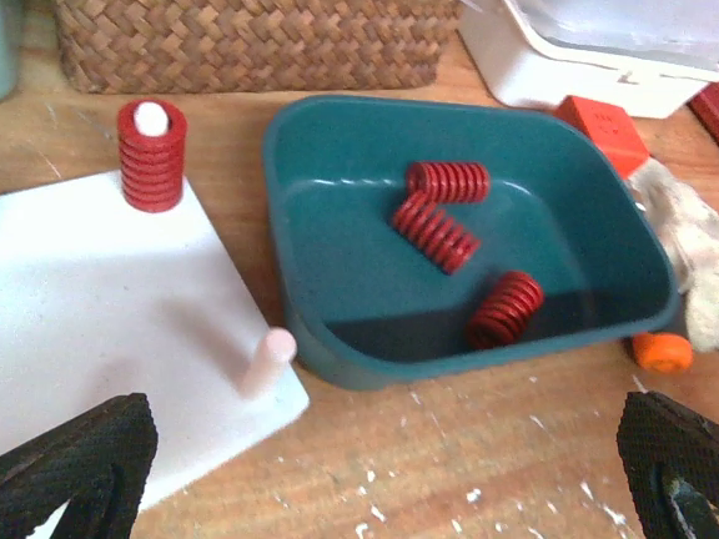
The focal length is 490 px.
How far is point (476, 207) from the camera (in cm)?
35.9
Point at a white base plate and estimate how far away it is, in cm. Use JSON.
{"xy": [85, 302], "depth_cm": 21.9}
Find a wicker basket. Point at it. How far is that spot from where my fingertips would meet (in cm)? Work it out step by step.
Where the fingertips would meet: at (385, 416), depth ≈ 9.5 cm
Wicker basket: at (247, 28), depth ≈ 29.1 cm
Forward = object depth − fingertip depth = 29.1 − 9.5 = 19.6 cm
Right of the fingertips ≈ -8.1 cm
Down from the fingertips ≈ -16.4 cm
Total distance = √(forward² + right² + down²) = √(19.6² + (-8.1)² + (-16.4)²) = 26.8 cm
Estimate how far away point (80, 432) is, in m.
0.07
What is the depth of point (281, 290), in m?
0.24
